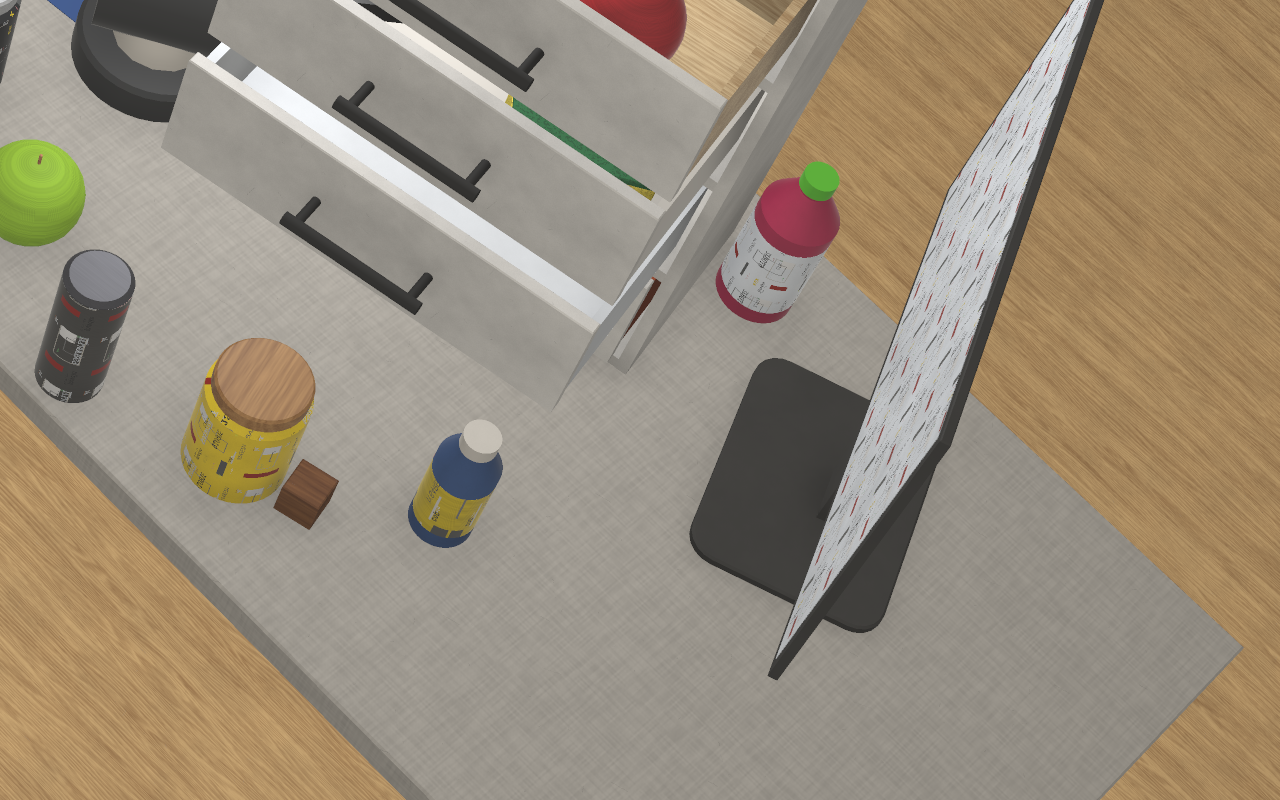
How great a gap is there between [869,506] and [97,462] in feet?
1.929

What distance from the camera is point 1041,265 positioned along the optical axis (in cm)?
390.9

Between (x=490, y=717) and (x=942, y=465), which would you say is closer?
(x=490, y=717)

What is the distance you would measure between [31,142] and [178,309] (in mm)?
171

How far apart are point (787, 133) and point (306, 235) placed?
0.451m

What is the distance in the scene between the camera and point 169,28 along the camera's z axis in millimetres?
2455

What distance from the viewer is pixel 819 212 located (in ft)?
8.272

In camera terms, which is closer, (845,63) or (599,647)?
(599,647)

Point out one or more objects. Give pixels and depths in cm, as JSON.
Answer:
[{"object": "cube", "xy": [306, 494], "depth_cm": 234.1}, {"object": "can", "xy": [84, 325], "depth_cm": 227.1}]

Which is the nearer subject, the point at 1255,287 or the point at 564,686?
the point at 564,686

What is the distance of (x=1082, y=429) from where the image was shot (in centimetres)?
378.1

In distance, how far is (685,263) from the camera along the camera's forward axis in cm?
241.9

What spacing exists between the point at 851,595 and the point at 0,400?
1.202m

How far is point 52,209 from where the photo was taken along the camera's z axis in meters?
2.374

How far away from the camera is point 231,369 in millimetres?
2281

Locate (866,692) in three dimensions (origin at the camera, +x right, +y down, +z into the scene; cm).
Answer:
(17.7, 22.9, 244.5)

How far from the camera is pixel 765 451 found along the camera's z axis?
8.305 feet

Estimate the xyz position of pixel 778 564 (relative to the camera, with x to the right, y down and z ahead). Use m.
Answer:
(0.110, 0.130, 2.473)
